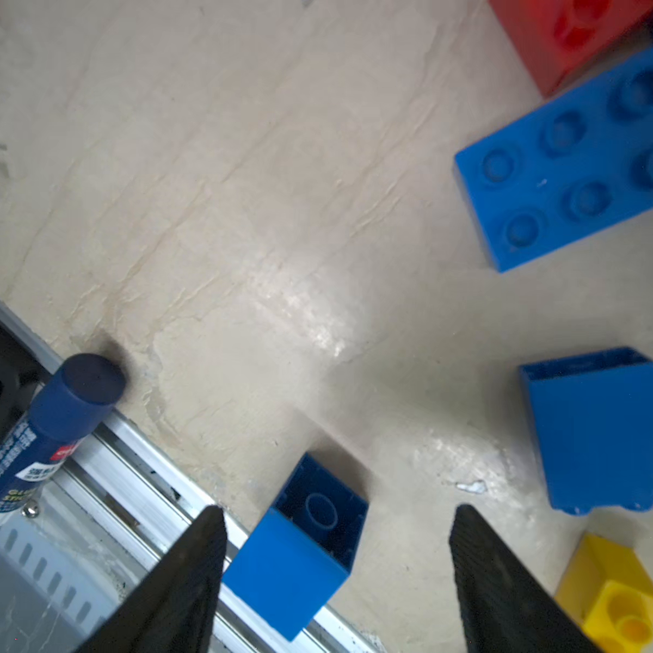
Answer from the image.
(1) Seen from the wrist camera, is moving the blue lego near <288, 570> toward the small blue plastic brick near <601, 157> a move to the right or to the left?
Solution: right
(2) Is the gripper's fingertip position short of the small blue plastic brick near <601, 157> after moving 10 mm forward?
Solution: yes
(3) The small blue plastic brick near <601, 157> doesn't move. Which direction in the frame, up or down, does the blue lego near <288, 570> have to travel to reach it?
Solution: up
